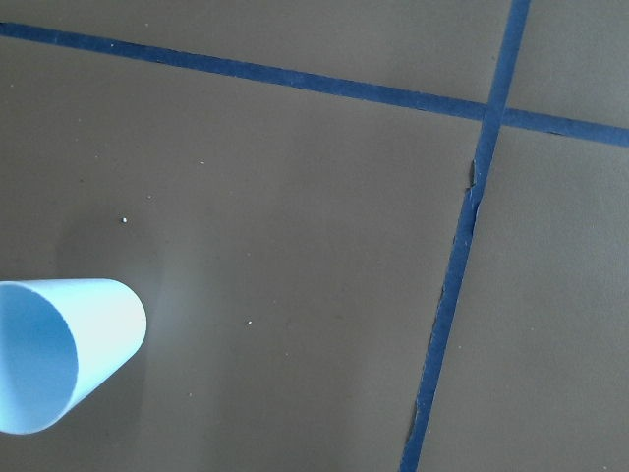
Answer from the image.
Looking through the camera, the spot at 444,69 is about 266mm away.
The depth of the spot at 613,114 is 254mm.
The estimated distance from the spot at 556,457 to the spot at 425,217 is 162mm.
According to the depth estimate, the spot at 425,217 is 272mm from the camera.
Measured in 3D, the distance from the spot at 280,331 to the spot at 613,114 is 232mm.
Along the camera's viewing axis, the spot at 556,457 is 267mm out.
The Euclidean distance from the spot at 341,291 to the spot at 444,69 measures 146mm.
